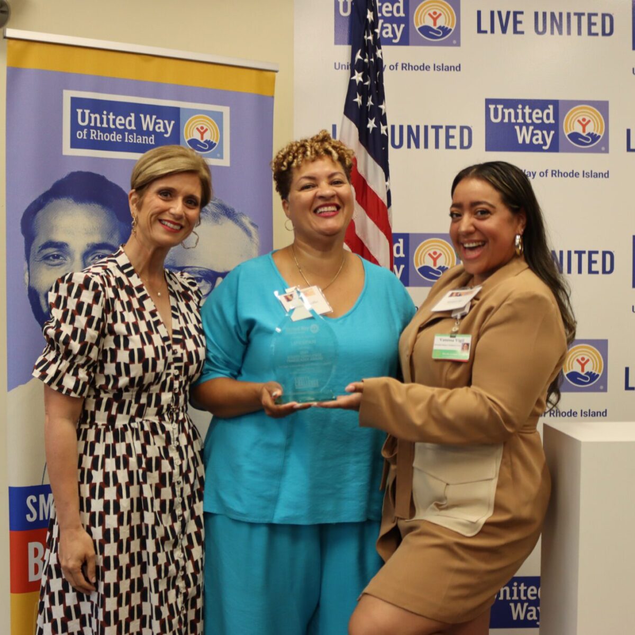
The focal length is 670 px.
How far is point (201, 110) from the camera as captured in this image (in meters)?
2.61

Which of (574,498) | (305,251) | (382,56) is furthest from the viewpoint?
(382,56)

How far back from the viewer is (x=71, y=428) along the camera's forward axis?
1.80 m

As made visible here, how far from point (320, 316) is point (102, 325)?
0.60 meters

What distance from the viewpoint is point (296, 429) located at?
77.0 inches

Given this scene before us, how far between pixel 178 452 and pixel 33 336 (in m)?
0.80

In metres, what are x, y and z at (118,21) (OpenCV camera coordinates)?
(-0.93, -1.38, 3.15)

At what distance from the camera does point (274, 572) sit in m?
1.95

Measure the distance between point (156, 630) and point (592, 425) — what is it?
1.36 metres

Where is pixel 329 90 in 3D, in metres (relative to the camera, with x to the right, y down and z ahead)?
(0.06, -1.12, 3.32)

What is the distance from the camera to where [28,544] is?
239 cm

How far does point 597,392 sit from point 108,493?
263 centimetres

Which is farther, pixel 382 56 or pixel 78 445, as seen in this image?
pixel 382 56

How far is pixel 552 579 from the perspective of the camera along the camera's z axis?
1.90 meters

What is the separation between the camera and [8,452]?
2338 mm

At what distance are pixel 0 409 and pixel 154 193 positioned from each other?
1.68 metres

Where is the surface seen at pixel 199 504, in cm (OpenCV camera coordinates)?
(-35, 56, 200)

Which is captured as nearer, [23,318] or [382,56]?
[23,318]

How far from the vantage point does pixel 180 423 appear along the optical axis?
1.99m

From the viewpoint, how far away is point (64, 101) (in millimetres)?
2398

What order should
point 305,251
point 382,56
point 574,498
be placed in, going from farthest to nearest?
1. point 382,56
2. point 305,251
3. point 574,498

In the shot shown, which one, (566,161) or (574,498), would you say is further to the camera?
(566,161)

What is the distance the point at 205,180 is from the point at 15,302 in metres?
0.87
